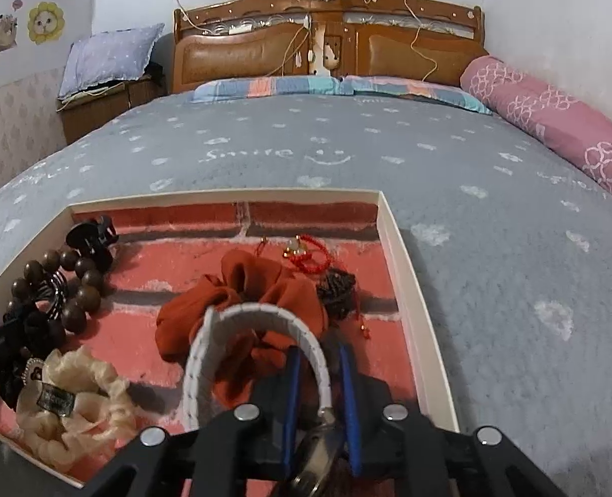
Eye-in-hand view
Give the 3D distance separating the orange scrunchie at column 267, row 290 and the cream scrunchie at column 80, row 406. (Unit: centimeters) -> 12.3 cm
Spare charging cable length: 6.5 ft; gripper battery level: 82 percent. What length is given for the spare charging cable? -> 6.5 ft
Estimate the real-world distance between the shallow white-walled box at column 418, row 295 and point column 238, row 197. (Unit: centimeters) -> 17.5 cm
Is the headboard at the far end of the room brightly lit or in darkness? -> Brightly lit
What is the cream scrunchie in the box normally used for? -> Tying up hair
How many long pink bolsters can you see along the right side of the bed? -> One
